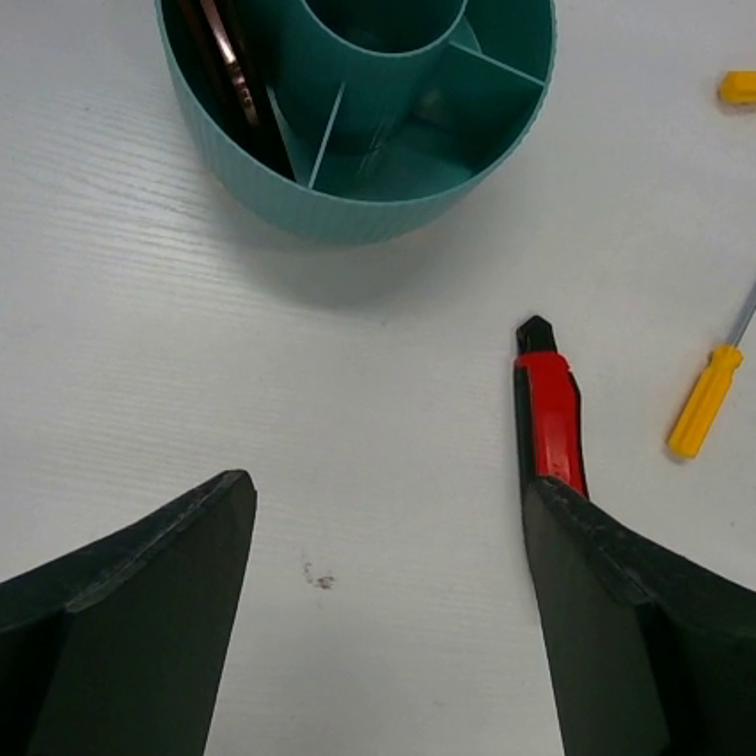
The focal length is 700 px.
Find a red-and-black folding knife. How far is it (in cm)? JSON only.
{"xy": [551, 407], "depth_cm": 34.7}
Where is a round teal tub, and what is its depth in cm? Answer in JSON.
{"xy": [204, 119], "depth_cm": 23.9}
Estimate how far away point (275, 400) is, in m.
0.333
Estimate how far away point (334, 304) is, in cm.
33.9
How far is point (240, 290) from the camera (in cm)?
32.9
